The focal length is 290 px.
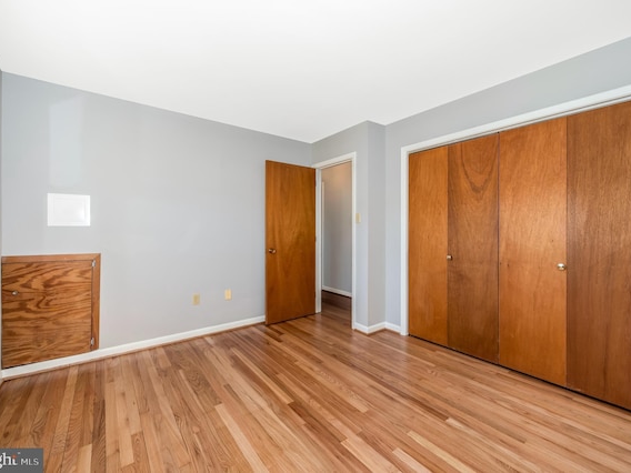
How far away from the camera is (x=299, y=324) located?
3.67 meters

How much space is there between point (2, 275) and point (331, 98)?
3050mm

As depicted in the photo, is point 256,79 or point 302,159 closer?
point 256,79

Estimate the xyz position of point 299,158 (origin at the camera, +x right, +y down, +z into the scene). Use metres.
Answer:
(-0.22, -1.08, 4.08)

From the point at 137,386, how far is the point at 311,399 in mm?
1324

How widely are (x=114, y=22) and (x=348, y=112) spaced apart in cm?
203

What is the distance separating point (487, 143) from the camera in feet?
8.37

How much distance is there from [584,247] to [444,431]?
1603 millimetres

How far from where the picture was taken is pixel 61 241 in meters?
2.55

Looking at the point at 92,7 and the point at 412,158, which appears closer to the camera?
the point at 92,7

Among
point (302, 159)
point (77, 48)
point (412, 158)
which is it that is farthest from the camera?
point (302, 159)

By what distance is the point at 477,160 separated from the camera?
2.62 metres

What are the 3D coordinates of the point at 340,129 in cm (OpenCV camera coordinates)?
(31, -132, 362)

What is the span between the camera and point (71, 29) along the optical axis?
1865 millimetres

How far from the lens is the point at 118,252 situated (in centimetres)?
280

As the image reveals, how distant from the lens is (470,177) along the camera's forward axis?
8.77ft

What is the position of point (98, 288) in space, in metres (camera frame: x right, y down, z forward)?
(-1.94, 0.46, 2.69)

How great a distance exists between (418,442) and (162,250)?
2.75 meters

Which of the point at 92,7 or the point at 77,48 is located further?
the point at 77,48

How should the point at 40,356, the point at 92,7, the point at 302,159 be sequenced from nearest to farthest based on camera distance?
the point at 92,7
the point at 40,356
the point at 302,159

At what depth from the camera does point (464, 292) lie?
2.74 m

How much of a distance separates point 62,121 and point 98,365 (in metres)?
2.11

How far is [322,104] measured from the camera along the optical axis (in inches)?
115
